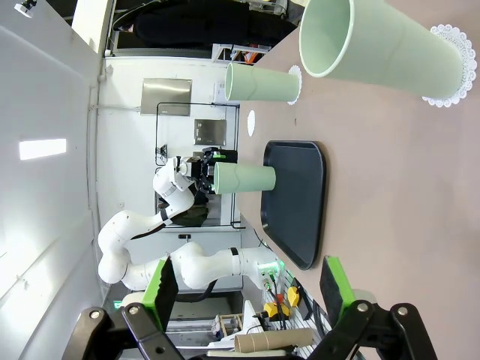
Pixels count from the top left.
The actual length of the mint-green cup at pixel (232,178) is close to seventeen centimetres.
A gripper closing on the mint-green cup at pixel (232,178) needs an opening of about seven centimetres.
The camera sees the mint-green cup at pixel (232,178) at a depth of sixty-nine centimetres.
